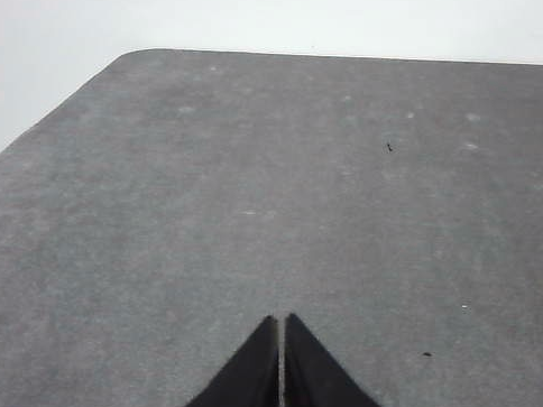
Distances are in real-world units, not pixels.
[INFO] point-to-point distance the spot at pixel 261,63–the spot at pixel 351,105: 177 millimetres
[INFO] depth at the spot at pixel 27,240: 348 millimetres
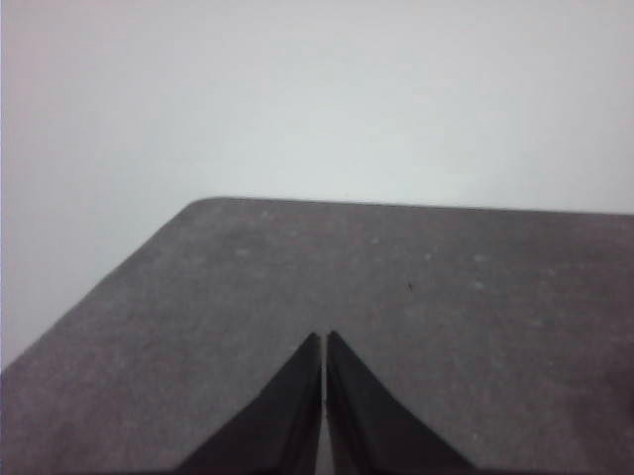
[INFO] point-to-point distance the spot at pixel 243,78–the spot at pixel 344,52: 155 millimetres
[INFO] depth at the spot at pixel 514,38: 627 millimetres
